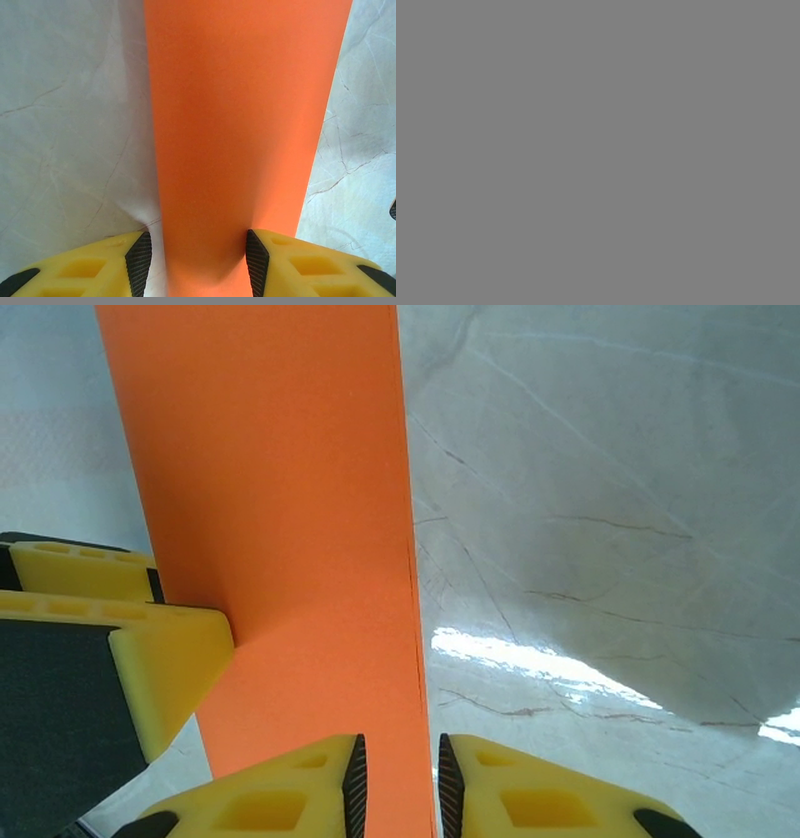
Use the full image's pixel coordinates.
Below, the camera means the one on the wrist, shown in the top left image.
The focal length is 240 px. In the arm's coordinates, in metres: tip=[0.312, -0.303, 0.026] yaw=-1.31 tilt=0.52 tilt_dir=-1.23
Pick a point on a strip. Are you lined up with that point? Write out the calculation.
Strip: at (241, 124)
Spot straight below the gripper: (193, 237)
Error right in the picture ≈ 0.020 m
Error up in the picture ≈ 0.043 m
Picture right, in the arm's axes = (cos(yaw), sin(yaw)) = (cos(-1.31), sin(-1.31)) = (0.258, -0.966)
Picture up, in the arm's axes = (-sin(yaw), cos(yaw)) = (0.966, 0.258)
Move = error right · picture right + error up · picture up = 0.020 · (0.258, -0.966) + 0.043 · (0.966, 0.258) = (0.047, -0.008) m
Goal = tip + move = (0.312, -0.303) + (0.047, -0.008) = (0.359, -0.311) m
Length of the move = √(0.047² + (-0.008)²) = 0.048 m
Lined up (within 0.02 m)? 0.048 ≥ 0.02, so no
